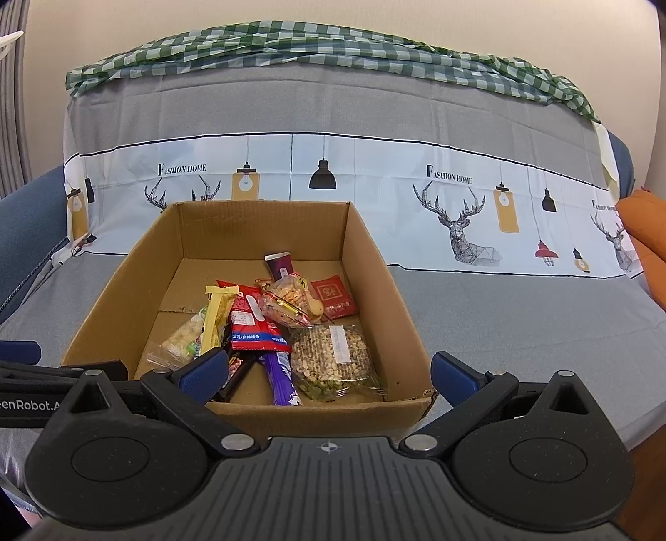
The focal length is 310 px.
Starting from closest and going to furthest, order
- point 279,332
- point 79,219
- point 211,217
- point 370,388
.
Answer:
point 370,388 → point 279,332 → point 211,217 → point 79,219

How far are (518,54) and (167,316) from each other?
3.877 feet

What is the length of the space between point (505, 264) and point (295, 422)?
0.605 m

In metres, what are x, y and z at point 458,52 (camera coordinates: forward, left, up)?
(0.624, -0.346, 0.614)

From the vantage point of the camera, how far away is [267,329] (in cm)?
33.1

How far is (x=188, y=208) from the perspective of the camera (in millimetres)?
431

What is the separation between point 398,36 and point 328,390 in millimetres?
893

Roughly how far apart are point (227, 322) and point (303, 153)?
442 millimetres

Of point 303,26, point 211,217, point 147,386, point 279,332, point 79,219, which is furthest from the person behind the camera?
point 303,26

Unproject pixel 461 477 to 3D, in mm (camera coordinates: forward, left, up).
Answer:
(44, -24, -36)

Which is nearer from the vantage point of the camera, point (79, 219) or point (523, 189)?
point (79, 219)

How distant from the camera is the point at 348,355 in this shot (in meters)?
0.306

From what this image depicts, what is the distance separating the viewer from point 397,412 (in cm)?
16.9

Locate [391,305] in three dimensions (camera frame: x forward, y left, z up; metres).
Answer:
(0.288, -0.057, -0.025)

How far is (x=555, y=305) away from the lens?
0.488 metres

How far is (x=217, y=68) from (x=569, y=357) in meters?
0.878

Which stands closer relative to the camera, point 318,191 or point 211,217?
point 211,217

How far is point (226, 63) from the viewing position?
53.8cm

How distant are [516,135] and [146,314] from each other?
2.982 ft

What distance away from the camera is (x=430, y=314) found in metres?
0.454

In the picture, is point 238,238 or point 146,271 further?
point 238,238

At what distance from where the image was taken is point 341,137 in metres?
0.627

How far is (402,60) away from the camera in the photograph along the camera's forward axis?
0.584 meters
